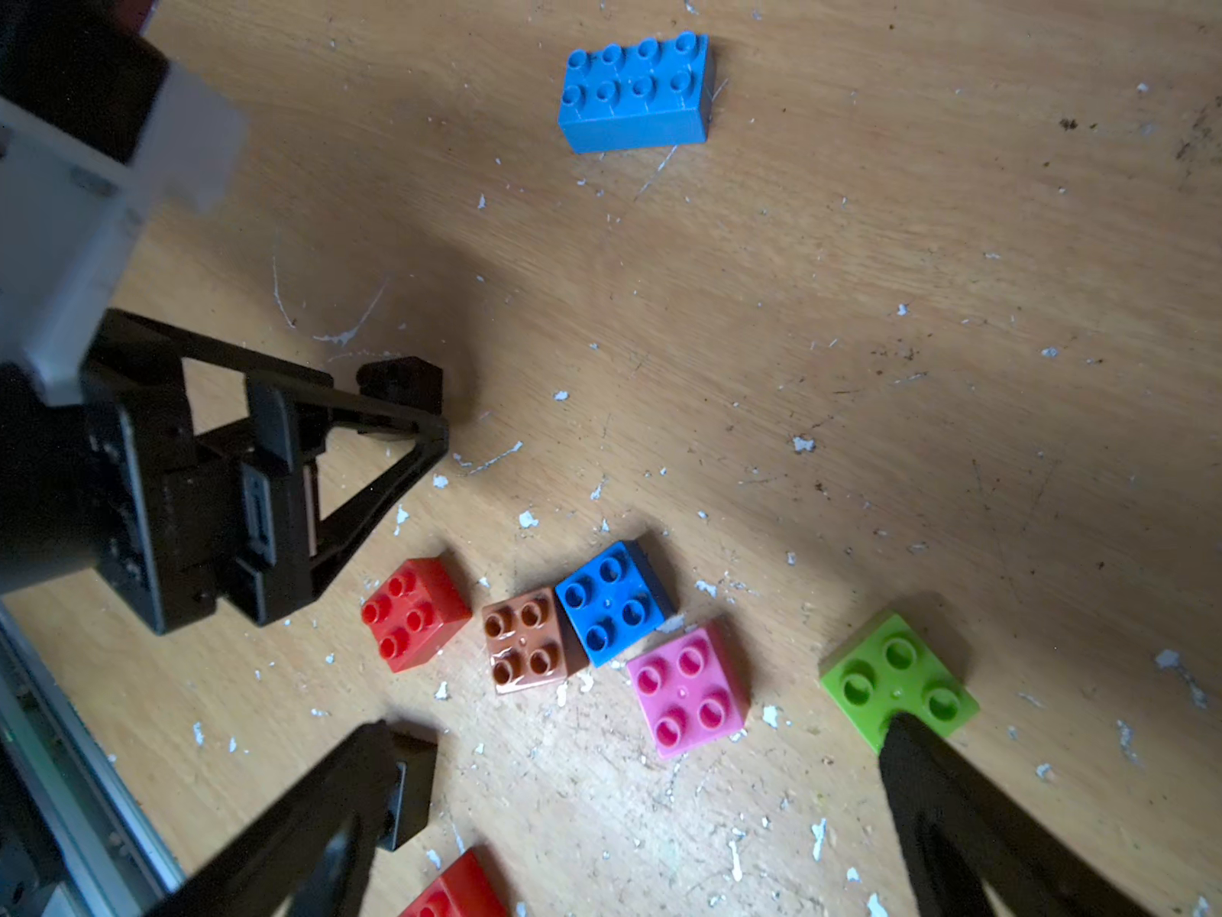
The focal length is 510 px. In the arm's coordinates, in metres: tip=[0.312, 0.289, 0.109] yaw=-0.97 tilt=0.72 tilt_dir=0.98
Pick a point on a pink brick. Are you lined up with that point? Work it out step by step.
Pink brick: pixel (686, 687)
Spot straight below the gripper: (699, 667)
Offset right in the picture ≈ -0.005 m
Offset up in the picture ≈ -0.007 m
Picture right, in the arm's axes = (cos(yaw), sin(yaw)) = (cos(-0.97), sin(-0.97)) = (0.565, -0.825)
Picture up, in the arm's axes = (-sin(yaw), cos(yaw)) = (0.825, 0.565)
Move = offset right × picture right + offset up × picture up = -0.005 × (0.565, -0.825) + (-0.007) × (0.825, 0.565) = (-0.009, 0.000) m
Target = tip + move = (0.312, 0.289) + (-0.009, 0.000) = (0.303, 0.289) m
Length of the move = √((-0.009)² + 0.000²) = 0.009 m
Lined up (within 0.02 m)? 0.009 < 0.02, so yes
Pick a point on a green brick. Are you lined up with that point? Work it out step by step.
Green brick: pixel (892, 679)
Spot straight below the gripper: (699, 667)
Offset right in the picture ≈ 0.058 m
Offset up in the picture ≈ -0.001 m
Picture right, in the arm's axes = (cos(yaw), sin(yaw)) = (cos(-0.97), sin(-0.97)) = (0.565, -0.825)
Picture up, in the arm's axes = (-sin(yaw), cos(yaw)) = (0.825, 0.565)
Move = offset right × picture right + offset up × picture up = 0.058 × (0.565, -0.825) + (-0.001) × (0.825, 0.565) = (0.032, -0.048) m
Target = tip + move = (0.312, 0.289) + (0.032, -0.048) = (0.344, 0.241) m
Length of the move = √(0.032² + (-0.048)²) = 0.058 m
Lined up (within 0.02 m)? 0.058 ≥ 0.02, so no
